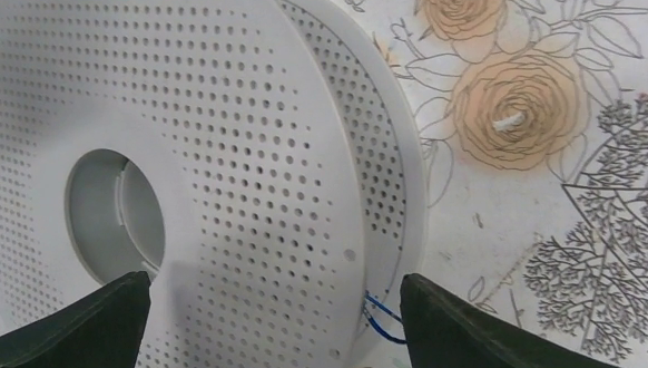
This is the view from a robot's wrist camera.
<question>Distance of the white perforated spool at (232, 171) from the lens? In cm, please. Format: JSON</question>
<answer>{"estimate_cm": 14.0}</answer>
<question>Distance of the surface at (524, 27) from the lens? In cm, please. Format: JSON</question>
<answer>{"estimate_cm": 16.3}</answer>
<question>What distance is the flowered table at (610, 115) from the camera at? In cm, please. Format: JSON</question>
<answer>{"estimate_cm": 15.6}</answer>
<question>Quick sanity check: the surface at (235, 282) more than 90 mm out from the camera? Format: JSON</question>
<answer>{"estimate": true}</answer>
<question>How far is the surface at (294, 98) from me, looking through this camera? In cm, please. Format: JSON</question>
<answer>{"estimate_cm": 12.8}</answer>
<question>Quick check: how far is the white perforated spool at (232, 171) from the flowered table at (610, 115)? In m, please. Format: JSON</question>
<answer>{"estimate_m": 0.117}</answer>
